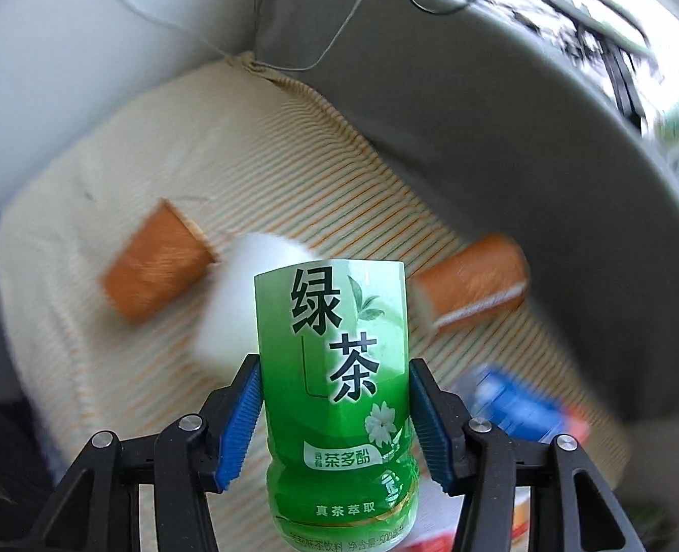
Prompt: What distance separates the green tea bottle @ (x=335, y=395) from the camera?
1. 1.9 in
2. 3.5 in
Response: 2

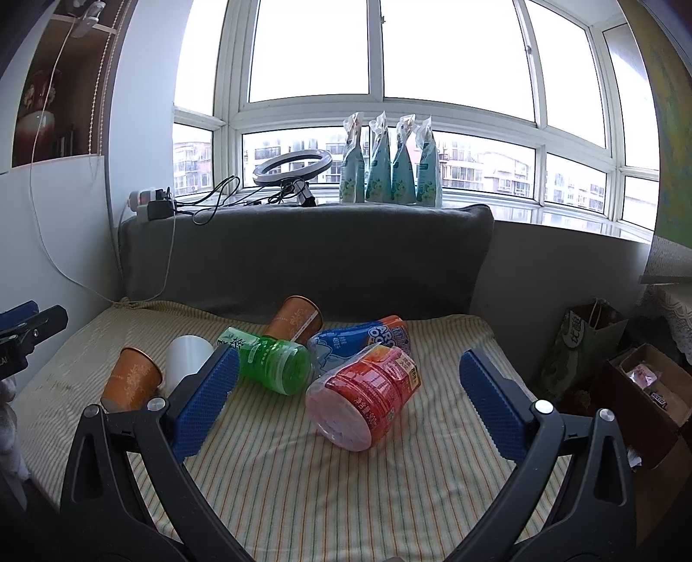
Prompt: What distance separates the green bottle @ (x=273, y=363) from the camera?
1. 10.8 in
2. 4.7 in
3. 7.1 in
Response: 1

